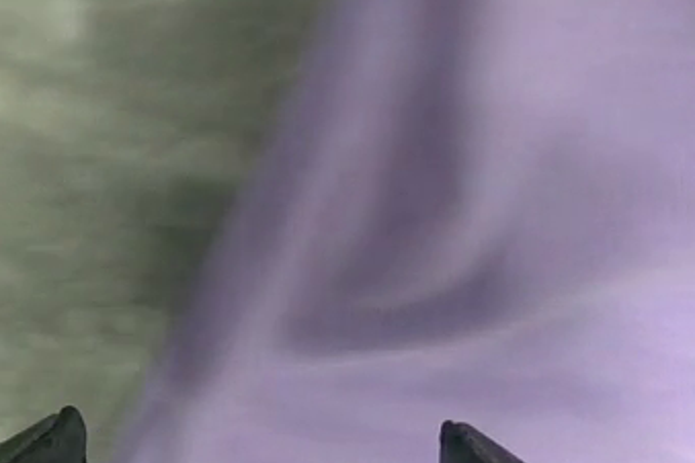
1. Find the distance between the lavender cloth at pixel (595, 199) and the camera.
17.1 cm
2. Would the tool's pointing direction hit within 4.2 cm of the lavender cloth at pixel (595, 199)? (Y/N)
N
